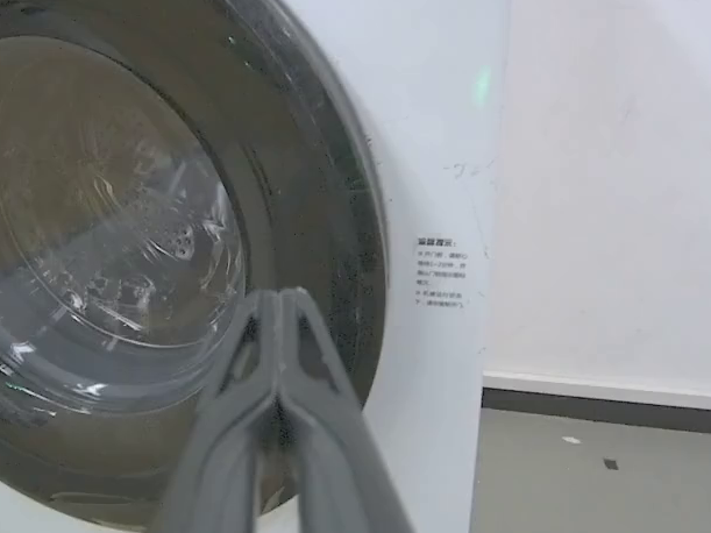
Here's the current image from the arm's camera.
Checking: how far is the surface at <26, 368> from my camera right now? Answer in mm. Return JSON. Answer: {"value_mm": 485}
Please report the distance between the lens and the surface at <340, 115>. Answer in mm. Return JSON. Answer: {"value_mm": 306}
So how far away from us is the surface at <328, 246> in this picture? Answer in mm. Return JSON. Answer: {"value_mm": 331}
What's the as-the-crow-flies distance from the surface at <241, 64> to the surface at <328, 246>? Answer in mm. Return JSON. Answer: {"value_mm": 110}
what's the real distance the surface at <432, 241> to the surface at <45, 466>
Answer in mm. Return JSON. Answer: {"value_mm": 393}
